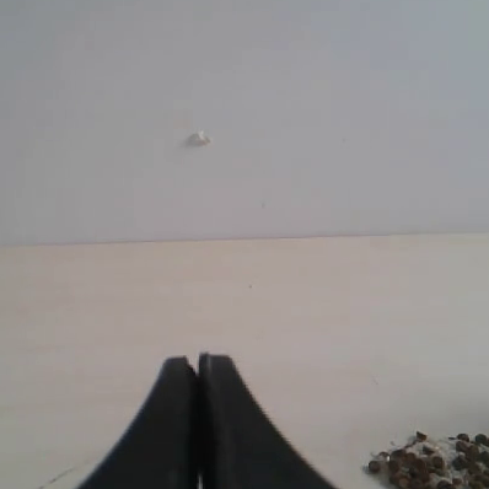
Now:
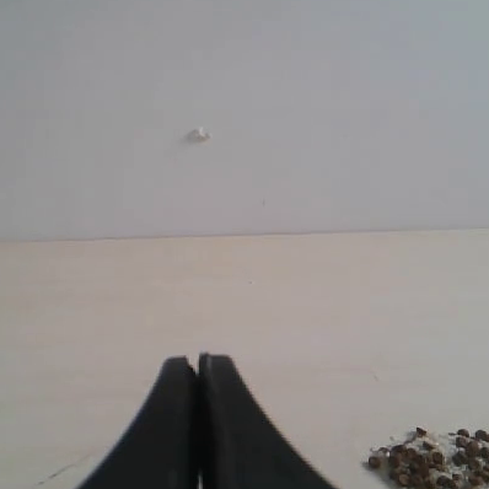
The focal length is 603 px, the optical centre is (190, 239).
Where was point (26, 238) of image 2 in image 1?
[26, 242]
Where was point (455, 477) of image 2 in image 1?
[455, 481]
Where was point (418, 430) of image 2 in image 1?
[418, 434]
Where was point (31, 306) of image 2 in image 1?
[31, 310]
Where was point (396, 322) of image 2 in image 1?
[396, 326]
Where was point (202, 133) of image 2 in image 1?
[202, 136]
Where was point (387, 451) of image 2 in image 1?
[387, 455]
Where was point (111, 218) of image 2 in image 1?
[111, 221]
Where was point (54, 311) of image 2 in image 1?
[55, 314]
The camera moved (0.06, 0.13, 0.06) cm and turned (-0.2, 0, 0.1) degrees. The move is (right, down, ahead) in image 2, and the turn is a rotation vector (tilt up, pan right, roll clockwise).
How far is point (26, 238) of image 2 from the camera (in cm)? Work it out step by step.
Same point in image 1: (26, 242)
Lens distortion: small
With the camera's turn undone = (26, 242) rotated by (0.2, 0, -0.1) degrees = (26, 240)
Parallax in y = 240 - 238 = 2 px, too small to triangulate
Depth by eye ~ 68.6 cm
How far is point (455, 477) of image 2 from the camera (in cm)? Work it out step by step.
Same point in image 1: (455, 481)
Lens distortion: small
With the camera's turn undone = (455, 481) rotated by (0.2, 0, -0.1) degrees = (455, 478)
Parallax in y = 478 - 477 = 1 px, too small to triangulate
Depth by eye ~ 38.5 cm
